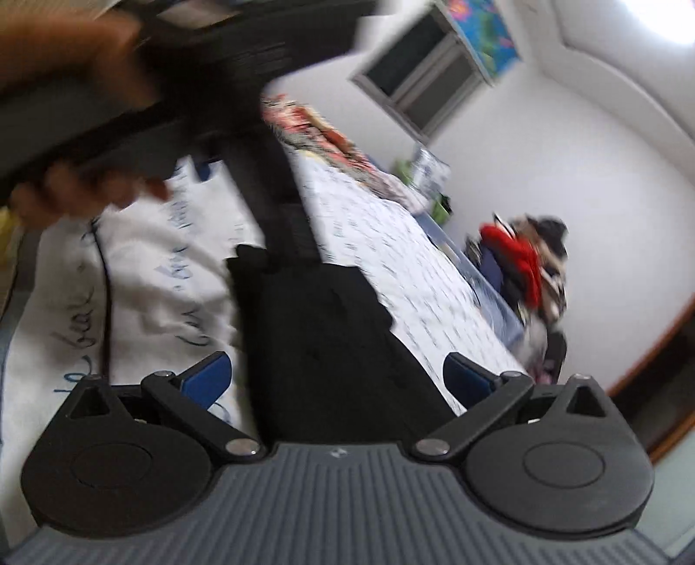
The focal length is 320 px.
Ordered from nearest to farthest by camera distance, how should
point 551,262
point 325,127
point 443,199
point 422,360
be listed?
point 422,360 → point 325,127 → point 551,262 → point 443,199

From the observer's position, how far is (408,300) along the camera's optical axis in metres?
0.45

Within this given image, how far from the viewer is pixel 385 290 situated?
41.9 centimetres

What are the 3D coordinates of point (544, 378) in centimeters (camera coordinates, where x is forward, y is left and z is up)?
(202.3, -155.2, -76.4)

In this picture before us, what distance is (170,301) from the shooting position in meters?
0.16

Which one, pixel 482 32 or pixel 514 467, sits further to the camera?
pixel 482 32

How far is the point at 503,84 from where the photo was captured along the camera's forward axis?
2658 millimetres

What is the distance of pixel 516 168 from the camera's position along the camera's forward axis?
2.65 m

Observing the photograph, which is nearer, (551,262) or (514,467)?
(514,467)

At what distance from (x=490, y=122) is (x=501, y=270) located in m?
1.85

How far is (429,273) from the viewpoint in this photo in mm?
675

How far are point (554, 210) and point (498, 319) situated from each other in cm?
187.1

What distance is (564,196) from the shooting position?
2.34 meters

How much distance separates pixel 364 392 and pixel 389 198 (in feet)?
4.48

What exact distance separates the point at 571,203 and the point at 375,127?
6.144 feet

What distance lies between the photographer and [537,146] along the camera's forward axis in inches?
99.84

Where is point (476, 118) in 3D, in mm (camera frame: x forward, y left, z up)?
(2821, -1388, 1650)
